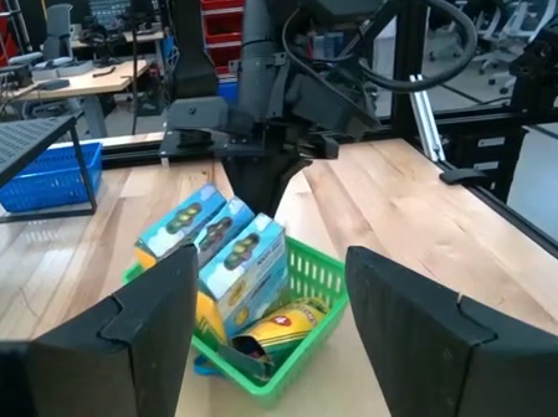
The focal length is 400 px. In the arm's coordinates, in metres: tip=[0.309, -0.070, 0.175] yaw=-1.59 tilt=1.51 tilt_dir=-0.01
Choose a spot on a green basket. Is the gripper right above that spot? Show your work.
Green basket: pixel (316, 269)
Going straight down, the gripper lands: below the image
Error right in the image ≈ 0.037 m
Error up in the image ≈ 0.168 m
Image right, in the arm's axes = (cos(yaw), sin(yaw)) = (cos(-1.59), sin(-1.59)) = (-0.019, -1.000)
Image up, in the arm's axes = (-sin(yaw), cos(yaw)) = (1.000, -0.019)
Move = error right * image right + error up * image up = 0.037 * (-0.019, -1.000) + 0.168 * (1.000, -0.019) = (0.167, -0.040) m
Goal = tip + move = (0.309, -0.070) + (0.167, -0.040) = (0.476, -0.110) m
Distance to move = sqrt(0.167^2 + (-0.040)^2) = 0.172 m
Lined up (within 0.02 m)? 0.172 >= 0.02, so no
